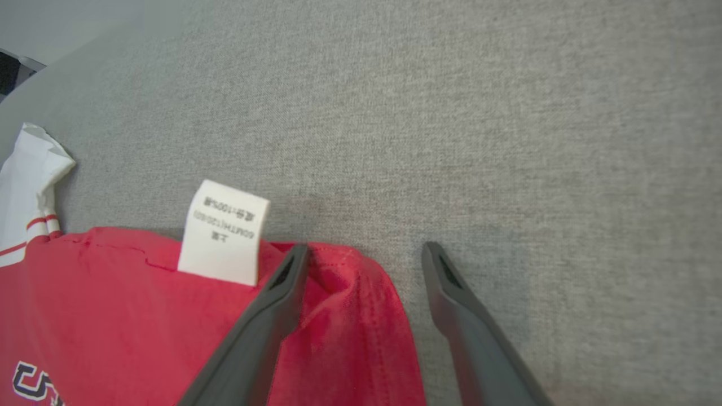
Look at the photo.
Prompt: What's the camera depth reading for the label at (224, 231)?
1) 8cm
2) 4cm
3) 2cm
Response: 1)

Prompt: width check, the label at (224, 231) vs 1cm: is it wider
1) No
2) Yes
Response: 2)

